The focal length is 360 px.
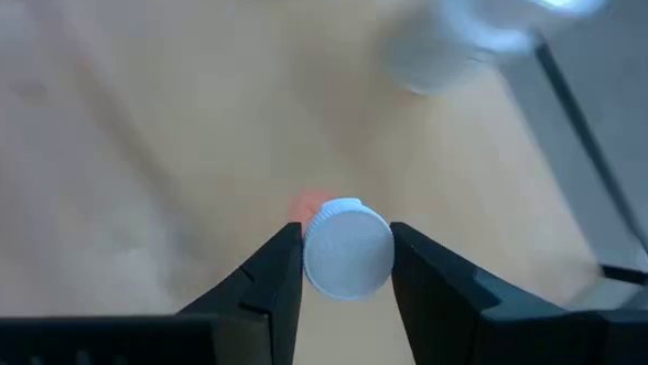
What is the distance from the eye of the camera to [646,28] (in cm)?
156.3

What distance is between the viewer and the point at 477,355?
0.061 m

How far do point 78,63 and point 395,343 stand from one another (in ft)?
1.268

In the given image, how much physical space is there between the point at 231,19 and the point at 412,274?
0.319 meters

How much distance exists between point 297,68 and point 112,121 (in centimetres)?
17.0

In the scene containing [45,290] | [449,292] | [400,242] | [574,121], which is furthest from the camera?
[574,121]

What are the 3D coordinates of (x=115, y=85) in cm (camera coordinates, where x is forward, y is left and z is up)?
(30.6, 18.1, 8.4)

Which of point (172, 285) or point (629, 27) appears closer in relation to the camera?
point (172, 285)

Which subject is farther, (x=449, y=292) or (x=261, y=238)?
(x=261, y=238)

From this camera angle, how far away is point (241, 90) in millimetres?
331

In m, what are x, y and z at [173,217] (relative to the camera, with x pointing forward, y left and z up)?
(0.313, 0.132, -0.031)

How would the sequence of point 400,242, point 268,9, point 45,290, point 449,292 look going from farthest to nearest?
1. point 268,9
2. point 45,290
3. point 400,242
4. point 449,292

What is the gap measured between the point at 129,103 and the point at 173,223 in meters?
0.111

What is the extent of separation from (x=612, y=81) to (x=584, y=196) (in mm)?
516

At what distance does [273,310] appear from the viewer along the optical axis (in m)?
0.062

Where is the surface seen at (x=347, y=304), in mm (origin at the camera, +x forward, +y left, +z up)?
(347, -23, -118)

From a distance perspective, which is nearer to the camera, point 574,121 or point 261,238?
point 261,238

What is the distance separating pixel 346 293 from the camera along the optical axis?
10.3 cm

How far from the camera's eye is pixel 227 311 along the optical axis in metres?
0.058

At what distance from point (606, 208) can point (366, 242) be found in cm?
179.4

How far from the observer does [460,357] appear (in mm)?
67

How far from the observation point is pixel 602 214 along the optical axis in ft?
4.807

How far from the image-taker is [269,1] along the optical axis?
0.341 meters
